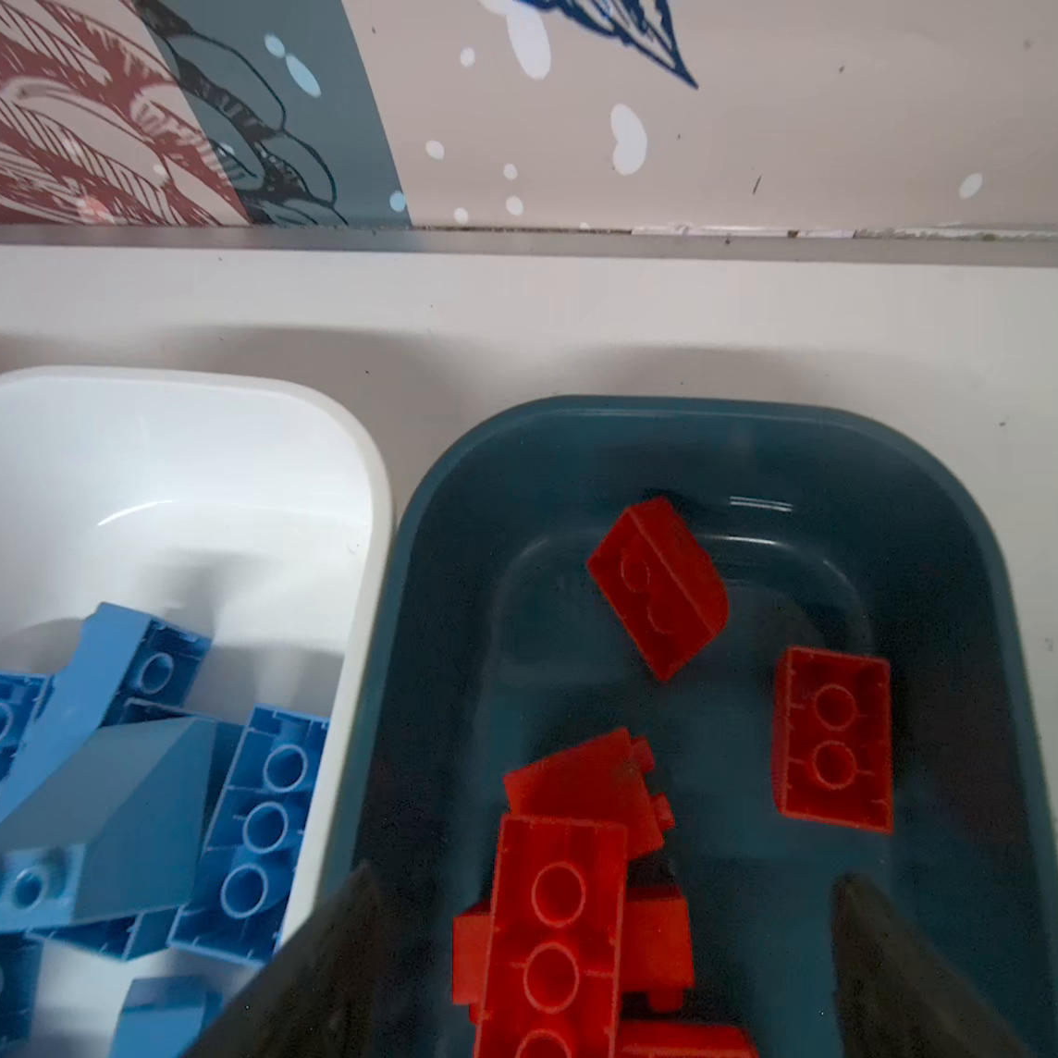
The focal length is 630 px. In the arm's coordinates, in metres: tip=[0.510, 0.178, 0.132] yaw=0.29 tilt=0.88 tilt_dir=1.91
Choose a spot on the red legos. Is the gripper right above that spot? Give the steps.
Red legos: pixel (556, 960)
Going straight down, the gripper lands at: (614, 875)
Offset right in the picture ≈ -0.014 m
Offset up in the picture ≈ -0.017 m
Picture right, in the arm's axes = (cos(yaw), sin(yaw)) = (cos(0.29), sin(0.29)) = (0.958, 0.286)
Picture up, in the arm's axes = (-sin(yaw), cos(yaw)) = (-0.286, 0.958)
Move = offset right × picture right + offset up × picture up = -0.014 × (0.958, 0.286) + (-0.017) × (-0.286, 0.958) = (-0.009, -0.020) m
Target = tip + move = (0.510, 0.178) + (-0.009, -0.020) = (0.501, 0.158) m
Length of the move = √((-0.009)² + (-0.020)²) = 0.022 m
Lined up (within 0.02 m)? 0.022 ≥ 0.02, so no
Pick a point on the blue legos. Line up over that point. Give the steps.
Blue legos: pixel (258, 817)
Going straight down, the gripper lands at: (614, 875)
Offset right in the picture ≈ -0.110 m
Offset up in the picture ≈ 0.014 m
Picture right, in the arm's axes = (cos(yaw), sin(yaw)) = (cos(0.29), sin(0.29)) = (0.958, 0.286)
Picture up, in the arm's axes = (-sin(yaw), cos(yaw)) = (-0.286, 0.958)
Move = offset right × picture right + offset up × picture up = -0.110 × (0.958, 0.286) + 0.014 × (-0.286, 0.958) = (-0.109, -0.018) m
Target = tip + move = (0.510, 0.178) + (-0.109, -0.018) = (0.401, 0.160) m
Length of the move = √((-0.109)² + (-0.018)²) = 0.110 m
Lined up before moving (within 0.02 m)? 0.110 ≥ 0.02, so no
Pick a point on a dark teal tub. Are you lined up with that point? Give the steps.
Dark teal tub: pixel (681, 412)
Going straight down, the gripper lands at: (614, 875)
Offset right in the picture ≈ 0.022 m
Offset up in the picture ≈ 0.115 m
Picture right, in the arm's axes = (cos(yaw), sin(yaw)) = (cos(0.29), sin(0.29)) = (0.958, 0.286)
Picture up, in the arm's axes = (-sin(yaw), cos(yaw)) = (-0.286, 0.958)
Move = offset right × picture right + offset up × picture up = 0.022 × (0.958, 0.286) + 0.115 × (-0.286, 0.958) = (-0.012, 0.116) m
Target = tip + move = (0.510, 0.178) + (-0.012, 0.116) = (0.498, 0.294) m
Length of the move = √((-0.012)² + 0.116²) = 0.117 m
Lined up (within 0.02 m)? 0.117 ≥ 0.02, so no
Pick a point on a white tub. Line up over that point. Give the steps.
White tub: pixel (105, 385)
Going straight down, the gripper lands at: (614, 875)
Offset right in the picture ≈ -0.157 m
Offset up in the picture ≈ 0.130 m
Picture right, in the arm's axes = (cos(yaw), sin(yaw)) = (cos(0.29), sin(0.29)) = (0.958, 0.286)
Picture up, in the arm's axes = (-sin(yaw), cos(yaw)) = (-0.286, 0.958)
Move = offset right × picture right + offset up × picture up = -0.157 × (0.958, 0.286) + 0.130 × (-0.286, 0.958) = (-0.188, 0.080) m
Target = tip + move = (0.510, 0.178) + (-0.188, 0.080) = (0.322, 0.258) m
Length of the move = √((-0.188)² + 0.080²) = 0.204 m
Lined up before moving (within 0.02 m)? 0.204 ≥ 0.02, so no
